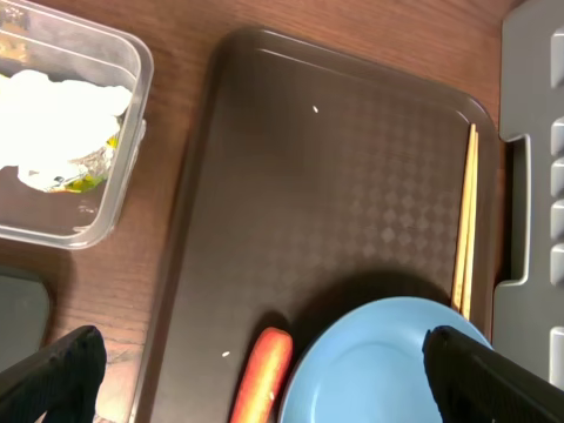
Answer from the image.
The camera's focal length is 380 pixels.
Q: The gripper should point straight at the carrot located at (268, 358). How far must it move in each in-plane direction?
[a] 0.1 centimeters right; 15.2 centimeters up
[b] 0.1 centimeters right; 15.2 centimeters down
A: [b] 0.1 centimeters right; 15.2 centimeters down
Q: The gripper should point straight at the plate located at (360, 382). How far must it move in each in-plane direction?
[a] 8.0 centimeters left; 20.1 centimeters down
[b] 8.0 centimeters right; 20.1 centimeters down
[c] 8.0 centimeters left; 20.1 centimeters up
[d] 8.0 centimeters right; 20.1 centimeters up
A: [b] 8.0 centimeters right; 20.1 centimeters down
